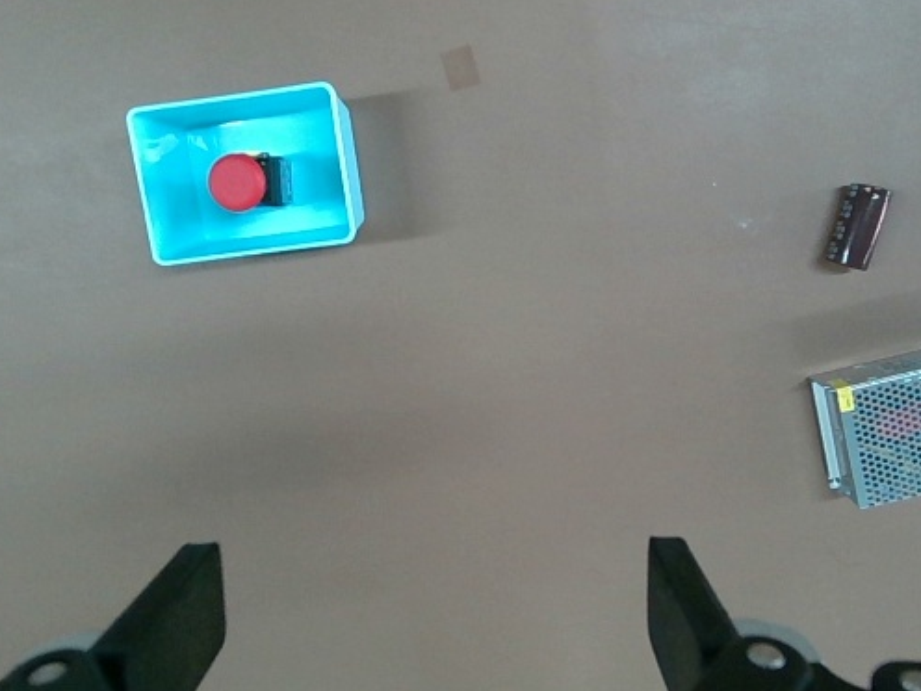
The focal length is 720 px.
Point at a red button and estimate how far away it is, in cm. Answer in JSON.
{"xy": [238, 182], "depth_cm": 47.9}
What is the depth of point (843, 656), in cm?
60.1
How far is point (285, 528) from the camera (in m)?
0.598
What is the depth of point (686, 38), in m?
0.530
